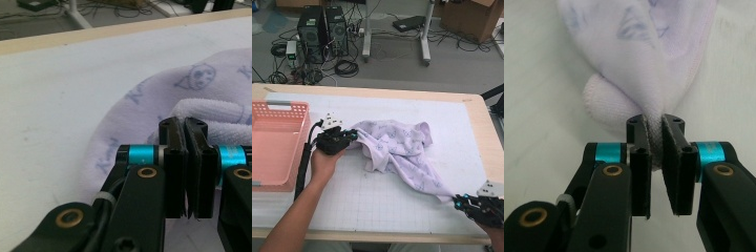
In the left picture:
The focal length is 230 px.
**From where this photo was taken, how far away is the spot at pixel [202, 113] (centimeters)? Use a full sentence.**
Relative to the camera, the spot at pixel [202, 113] sits at a depth of 11 centimetres.

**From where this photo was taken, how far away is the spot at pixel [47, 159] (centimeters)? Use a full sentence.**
Relative to the camera, the spot at pixel [47, 159] sits at a depth of 18 centimetres.

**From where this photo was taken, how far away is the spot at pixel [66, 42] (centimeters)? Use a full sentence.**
Relative to the camera, the spot at pixel [66, 42] sits at a depth of 32 centimetres.

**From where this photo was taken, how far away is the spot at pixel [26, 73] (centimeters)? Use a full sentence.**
Relative to the camera, the spot at pixel [26, 73] sits at a depth of 26 centimetres.

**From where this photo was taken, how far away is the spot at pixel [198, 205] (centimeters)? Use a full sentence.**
Relative to the camera, the spot at pixel [198, 205] sits at a depth of 8 centimetres.

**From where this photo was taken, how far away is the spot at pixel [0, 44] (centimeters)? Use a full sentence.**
Relative to the camera, the spot at pixel [0, 44] sits at a depth of 32 centimetres.

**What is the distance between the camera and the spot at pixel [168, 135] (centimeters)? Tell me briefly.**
The spot at pixel [168, 135] sits 9 centimetres from the camera.

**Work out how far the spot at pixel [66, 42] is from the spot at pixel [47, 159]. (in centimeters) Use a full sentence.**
The real-world distance between the spot at pixel [66, 42] and the spot at pixel [47, 159] is approximately 19 centimetres.

